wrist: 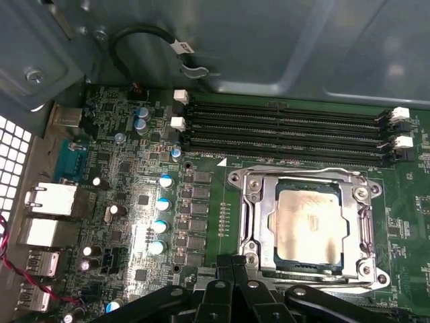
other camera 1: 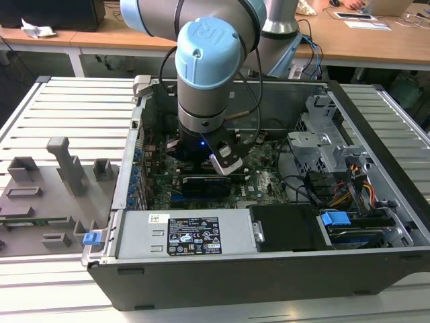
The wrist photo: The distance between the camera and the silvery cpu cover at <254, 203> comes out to 17.1 centimetres.
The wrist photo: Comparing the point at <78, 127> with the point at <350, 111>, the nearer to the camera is the point at <78, 127>.
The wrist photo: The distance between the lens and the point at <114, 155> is 18.3 centimetres.
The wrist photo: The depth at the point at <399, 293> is 16.1 centimetres.
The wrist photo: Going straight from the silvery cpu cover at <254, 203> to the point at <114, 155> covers 10.0 centimetres.
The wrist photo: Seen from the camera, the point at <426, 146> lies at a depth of 18.6 centimetres.
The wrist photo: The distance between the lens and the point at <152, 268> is 16.4 centimetres.
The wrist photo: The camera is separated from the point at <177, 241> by 16.7 centimetres.
